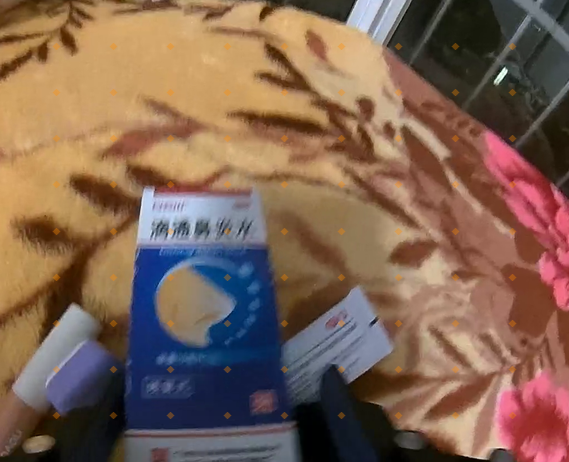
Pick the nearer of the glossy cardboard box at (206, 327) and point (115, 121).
The glossy cardboard box at (206, 327).

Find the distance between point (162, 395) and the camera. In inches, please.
3.5 in.

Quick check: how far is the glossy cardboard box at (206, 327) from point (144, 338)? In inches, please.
0.8 in.

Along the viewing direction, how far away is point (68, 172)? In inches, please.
6.2 in.

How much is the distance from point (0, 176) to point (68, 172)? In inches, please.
1.6 in.

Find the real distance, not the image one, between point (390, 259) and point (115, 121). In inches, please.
7.6 in.

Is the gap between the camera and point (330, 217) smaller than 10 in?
Yes.

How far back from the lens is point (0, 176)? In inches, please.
5.5 in.

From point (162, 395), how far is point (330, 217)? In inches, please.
5.7 in.

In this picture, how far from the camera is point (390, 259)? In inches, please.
8.1 in.

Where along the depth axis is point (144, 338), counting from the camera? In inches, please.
3.9 in.

